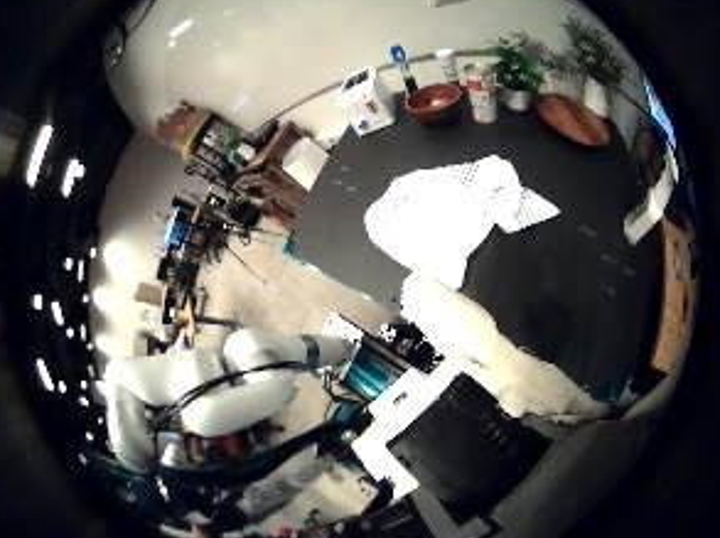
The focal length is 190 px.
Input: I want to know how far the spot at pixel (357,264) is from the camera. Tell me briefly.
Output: It's roughly 51 cm from the lens.
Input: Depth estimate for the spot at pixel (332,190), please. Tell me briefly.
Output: The depth is 66 cm.
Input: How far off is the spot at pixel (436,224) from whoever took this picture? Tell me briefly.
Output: 40 cm, roughly.
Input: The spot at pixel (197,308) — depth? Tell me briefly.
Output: About 331 cm from the camera.
